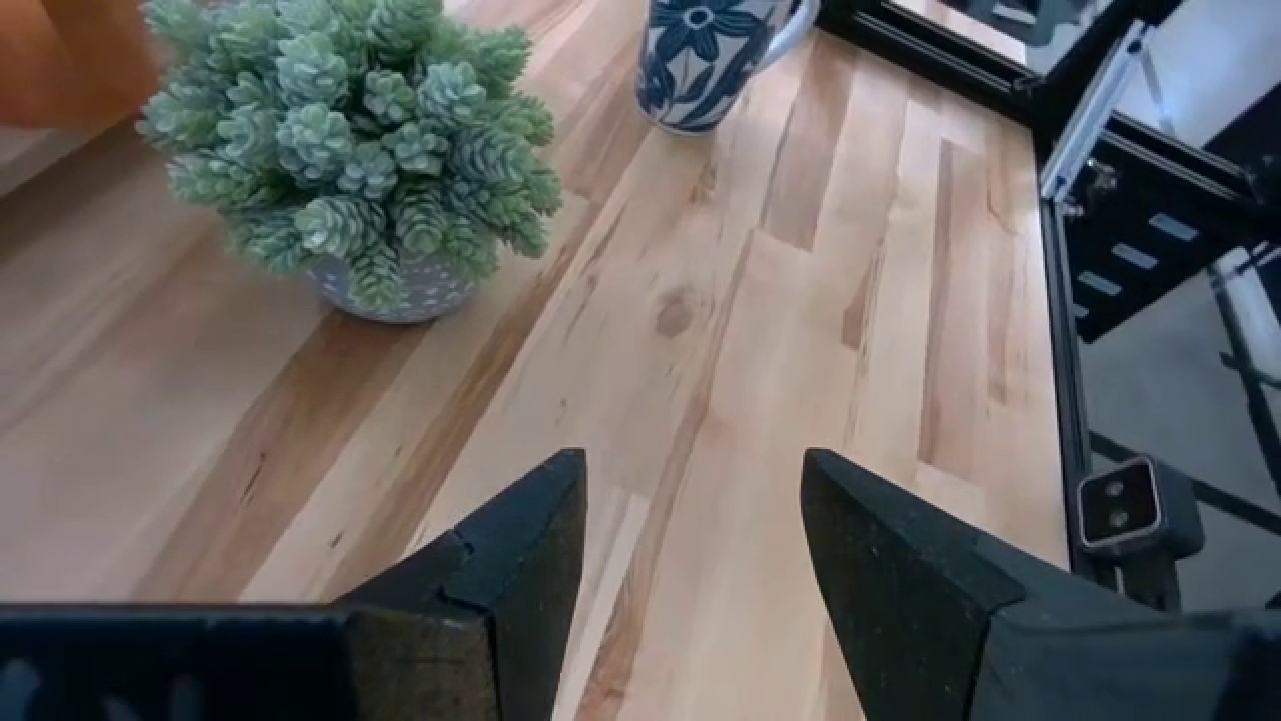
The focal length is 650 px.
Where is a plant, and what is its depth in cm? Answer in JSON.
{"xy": [393, 137], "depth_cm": 22.3}
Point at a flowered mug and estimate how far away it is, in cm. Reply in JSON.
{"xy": [713, 39], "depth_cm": 39.1}
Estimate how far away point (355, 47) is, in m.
0.222
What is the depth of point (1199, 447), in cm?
186.9
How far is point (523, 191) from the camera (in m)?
0.252
